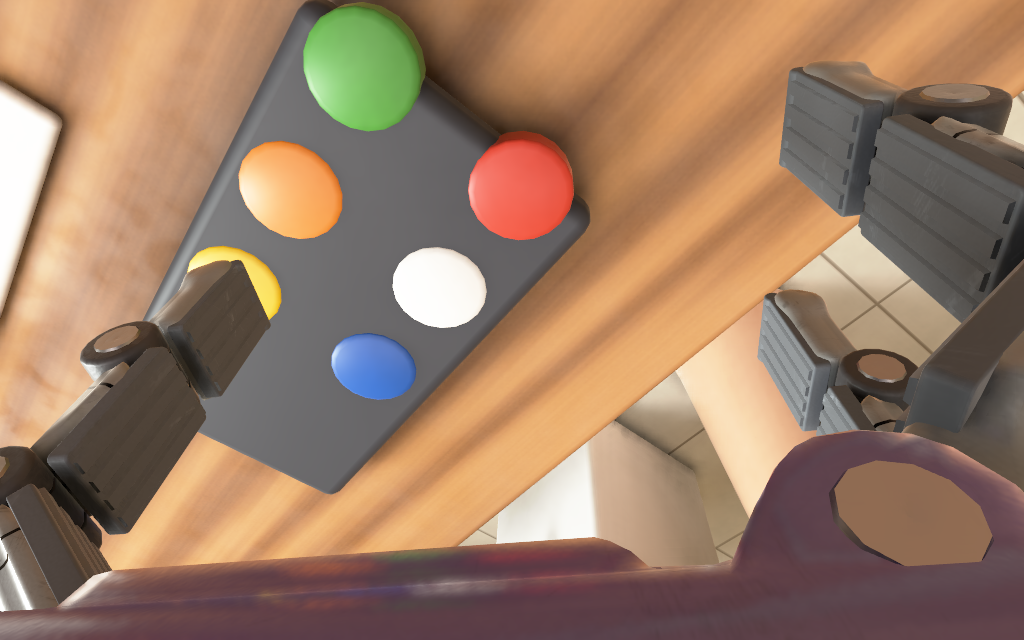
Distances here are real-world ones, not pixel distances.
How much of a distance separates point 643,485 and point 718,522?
0.494 m

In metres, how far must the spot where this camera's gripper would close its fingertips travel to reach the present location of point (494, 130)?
0.114

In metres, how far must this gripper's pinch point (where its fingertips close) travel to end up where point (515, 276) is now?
0.118

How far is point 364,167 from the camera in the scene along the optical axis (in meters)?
0.238

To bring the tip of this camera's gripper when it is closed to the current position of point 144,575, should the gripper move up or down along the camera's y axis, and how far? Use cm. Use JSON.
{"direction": "down", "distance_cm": 3.4}

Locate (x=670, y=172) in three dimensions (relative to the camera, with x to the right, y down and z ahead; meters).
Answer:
(0.070, -0.065, 0.260)

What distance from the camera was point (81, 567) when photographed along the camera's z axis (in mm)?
75

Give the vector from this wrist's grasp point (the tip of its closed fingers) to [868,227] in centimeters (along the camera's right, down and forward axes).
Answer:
(6.0, -0.1, -5.1)

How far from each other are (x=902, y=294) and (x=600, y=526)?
808 mm

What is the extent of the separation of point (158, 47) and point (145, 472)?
205 millimetres

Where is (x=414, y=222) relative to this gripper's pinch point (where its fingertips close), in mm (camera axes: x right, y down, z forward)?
(-39, -27, 105)

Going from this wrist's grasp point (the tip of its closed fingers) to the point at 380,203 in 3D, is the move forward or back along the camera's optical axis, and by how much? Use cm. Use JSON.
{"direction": "forward", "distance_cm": 10.0}

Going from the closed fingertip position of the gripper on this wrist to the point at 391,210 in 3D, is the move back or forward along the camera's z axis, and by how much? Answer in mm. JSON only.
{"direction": "forward", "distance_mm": 102}

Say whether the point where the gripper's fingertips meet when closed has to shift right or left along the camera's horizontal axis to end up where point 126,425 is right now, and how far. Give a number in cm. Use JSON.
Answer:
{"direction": "left", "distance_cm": 6.7}

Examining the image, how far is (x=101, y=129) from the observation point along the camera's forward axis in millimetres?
259

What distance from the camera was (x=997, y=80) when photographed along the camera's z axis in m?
0.233

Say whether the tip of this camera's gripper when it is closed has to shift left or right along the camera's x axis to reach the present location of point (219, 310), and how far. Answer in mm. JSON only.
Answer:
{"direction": "left", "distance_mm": 65}

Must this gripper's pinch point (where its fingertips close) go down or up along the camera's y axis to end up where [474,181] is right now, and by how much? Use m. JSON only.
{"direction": "up", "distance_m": 0.042}

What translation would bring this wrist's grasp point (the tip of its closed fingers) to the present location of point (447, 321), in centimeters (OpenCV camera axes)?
(-2.8, 1.5, 13.1)

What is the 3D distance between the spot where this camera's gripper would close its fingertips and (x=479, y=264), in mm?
116
